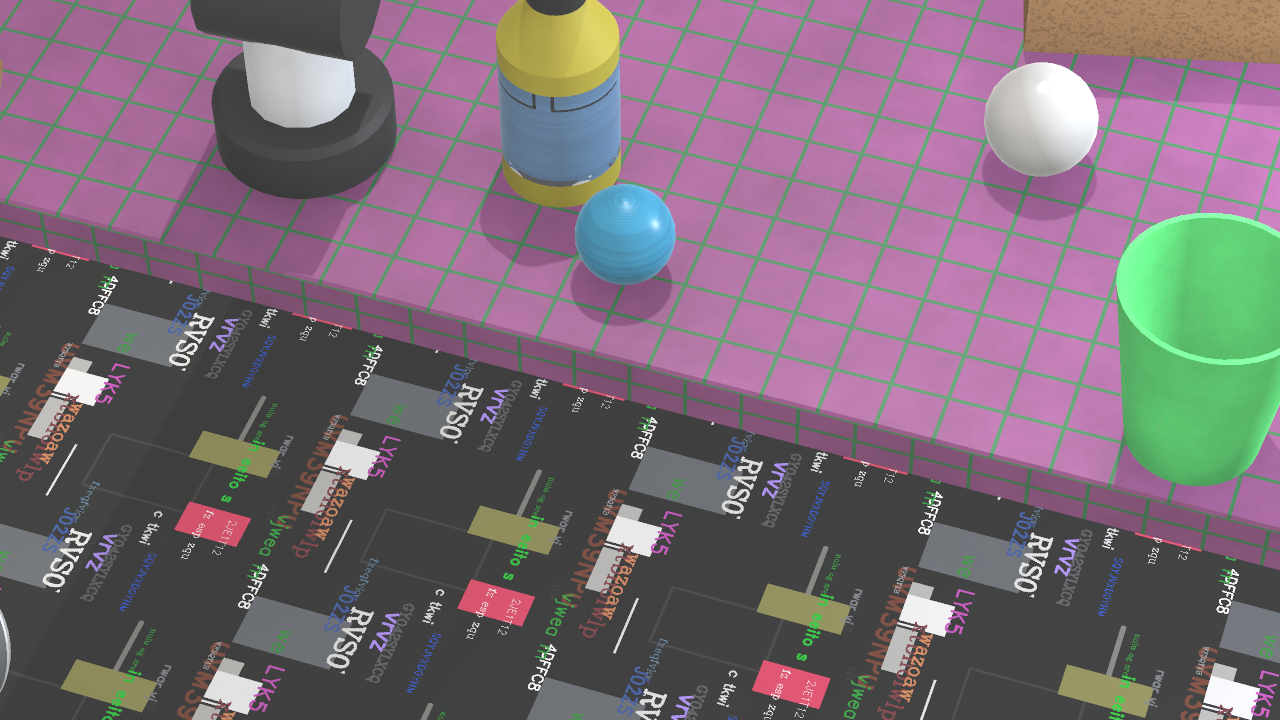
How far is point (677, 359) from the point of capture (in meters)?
1.630

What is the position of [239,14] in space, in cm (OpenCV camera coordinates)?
(-19.1, -16.5, 162.1)

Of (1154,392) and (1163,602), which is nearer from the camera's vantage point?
(1154,392)

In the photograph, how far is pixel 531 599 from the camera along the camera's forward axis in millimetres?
2323

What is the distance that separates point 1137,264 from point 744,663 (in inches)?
31.38

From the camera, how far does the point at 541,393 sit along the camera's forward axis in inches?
96.18

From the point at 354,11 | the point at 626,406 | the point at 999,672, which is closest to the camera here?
the point at 354,11

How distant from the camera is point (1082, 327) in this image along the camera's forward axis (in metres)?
1.642

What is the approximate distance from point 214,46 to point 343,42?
17.2 centimetres

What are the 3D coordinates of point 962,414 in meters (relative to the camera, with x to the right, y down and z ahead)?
(0.153, 0.026, 1.607)

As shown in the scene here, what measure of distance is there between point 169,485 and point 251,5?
2.717 ft

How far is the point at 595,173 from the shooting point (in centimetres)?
168.5

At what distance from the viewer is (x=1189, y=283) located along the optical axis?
5.164 ft

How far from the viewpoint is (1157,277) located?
156.4cm

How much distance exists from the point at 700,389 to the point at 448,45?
26.4cm

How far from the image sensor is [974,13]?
1785 mm

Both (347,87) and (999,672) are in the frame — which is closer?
(347,87)

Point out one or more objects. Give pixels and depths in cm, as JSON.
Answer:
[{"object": "cup", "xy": [1205, 313], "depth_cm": 158.6}]
